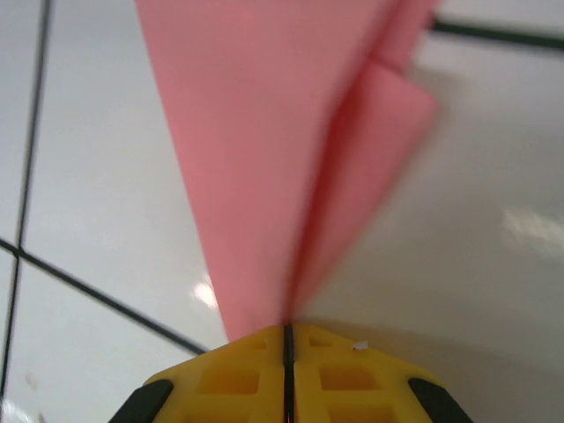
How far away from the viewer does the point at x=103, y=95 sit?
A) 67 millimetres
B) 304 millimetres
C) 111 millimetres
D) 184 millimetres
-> C
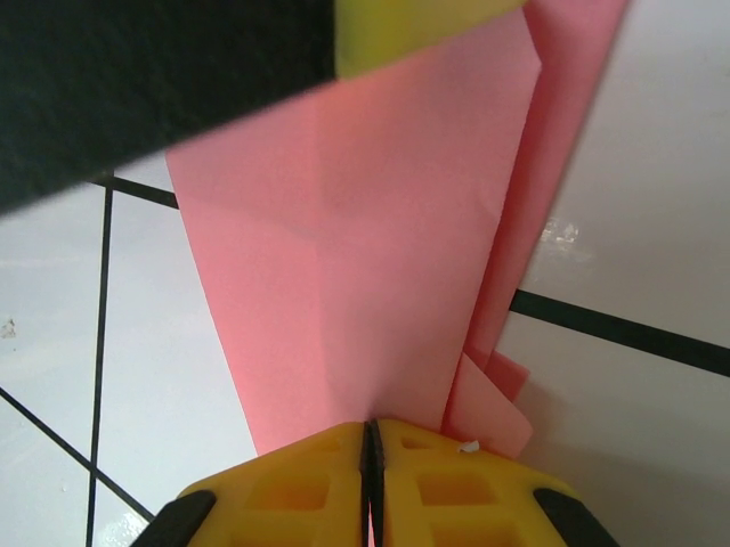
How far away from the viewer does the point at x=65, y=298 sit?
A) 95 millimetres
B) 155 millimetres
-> B
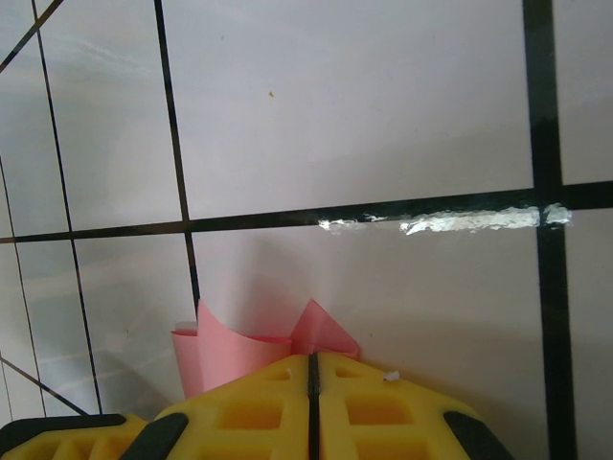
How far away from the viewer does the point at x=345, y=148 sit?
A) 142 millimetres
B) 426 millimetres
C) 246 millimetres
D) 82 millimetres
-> D
